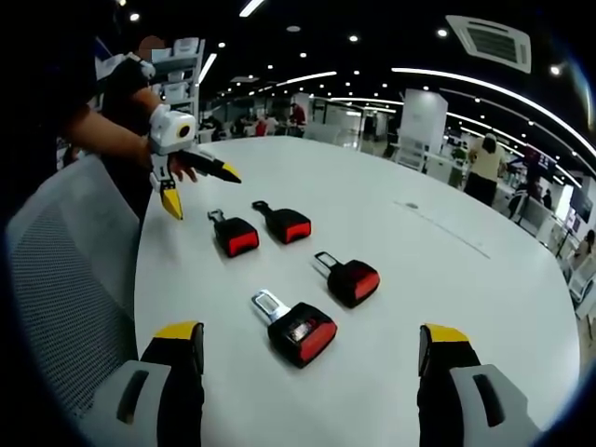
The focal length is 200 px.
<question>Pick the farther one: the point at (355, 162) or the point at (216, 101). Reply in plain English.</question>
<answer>Comparing the point at (216, 101) and the point at (355, 162), the more distant object is the point at (216, 101).</answer>
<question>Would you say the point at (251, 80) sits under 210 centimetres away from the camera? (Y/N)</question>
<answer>N</answer>
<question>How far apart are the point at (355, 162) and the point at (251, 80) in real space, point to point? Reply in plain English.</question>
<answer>Between the point at (355, 162) and the point at (251, 80), the distance is 602.8 centimetres.</answer>
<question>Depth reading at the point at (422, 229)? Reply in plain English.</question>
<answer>The camera depth at the point at (422, 229) is 37.5 centimetres.</answer>
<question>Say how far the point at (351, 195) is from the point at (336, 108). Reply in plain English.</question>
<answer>The 3D distance between the point at (351, 195) and the point at (336, 108) comes to 576.7 centimetres.</answer>
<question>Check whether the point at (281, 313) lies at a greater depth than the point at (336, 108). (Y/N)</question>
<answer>N</answer>
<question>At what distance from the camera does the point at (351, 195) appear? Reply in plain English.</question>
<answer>The range from the camera to the point at (351, 195) is 50.2 centimetres.</answer>
